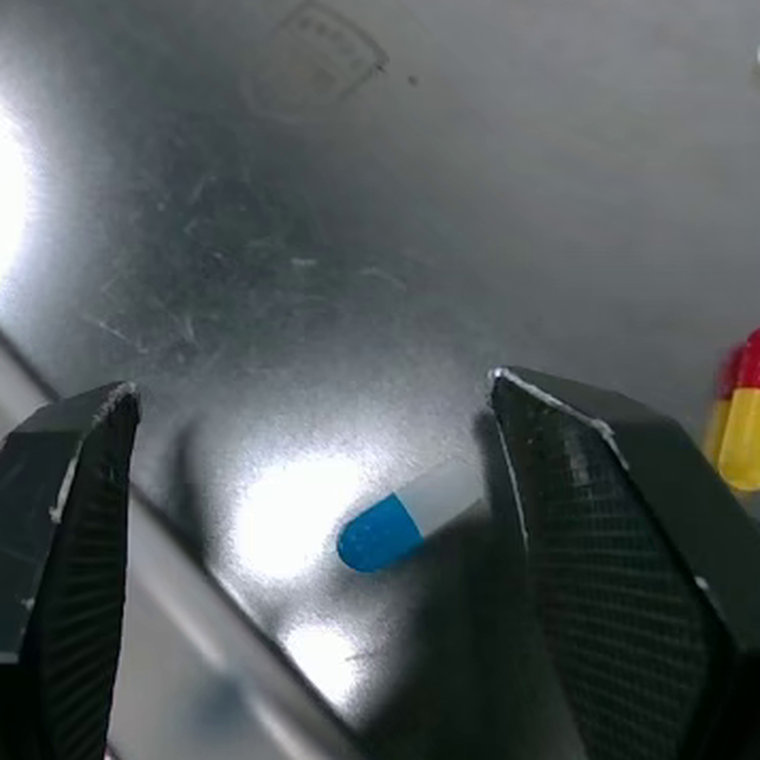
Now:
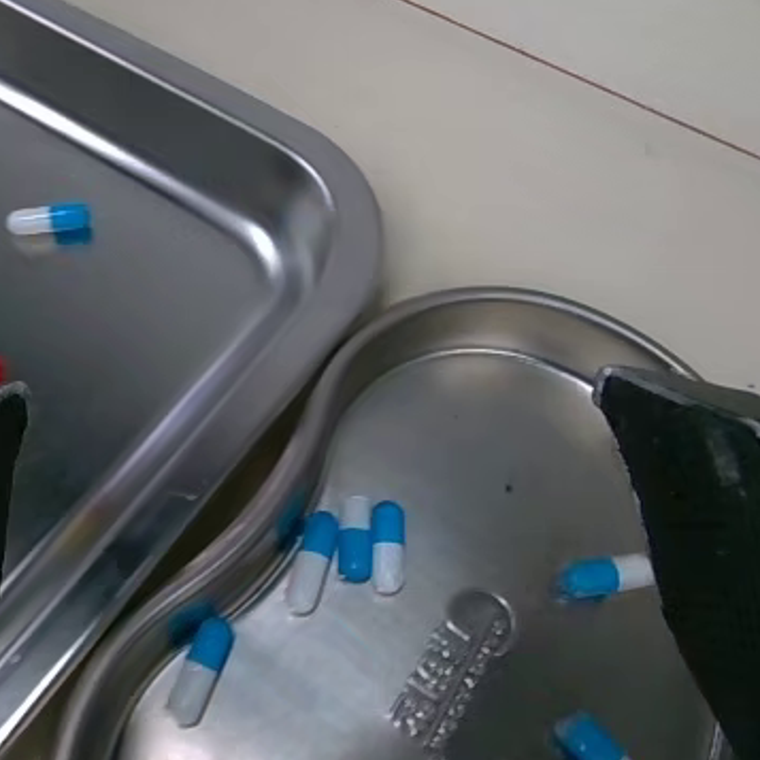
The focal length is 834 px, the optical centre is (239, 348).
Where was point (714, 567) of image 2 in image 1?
on the gripper
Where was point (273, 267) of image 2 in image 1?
out of view
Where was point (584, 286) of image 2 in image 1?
out of view
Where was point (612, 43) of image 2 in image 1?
out of view
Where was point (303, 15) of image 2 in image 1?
out of view
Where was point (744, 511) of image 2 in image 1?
on the gripper
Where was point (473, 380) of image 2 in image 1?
out of view
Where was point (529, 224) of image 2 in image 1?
out of view
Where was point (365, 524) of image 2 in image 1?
out of view
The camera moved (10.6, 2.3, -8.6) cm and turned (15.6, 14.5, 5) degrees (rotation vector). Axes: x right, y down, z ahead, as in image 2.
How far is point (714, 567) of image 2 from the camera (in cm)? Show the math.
In image 1: it moves with the camera, so can't triangulate
Depth by eye ≈ 7.7 cm
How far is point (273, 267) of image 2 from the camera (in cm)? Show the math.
In image 1: out of view, so can't triangulate
Depth by eye ≈ 22.5 cm
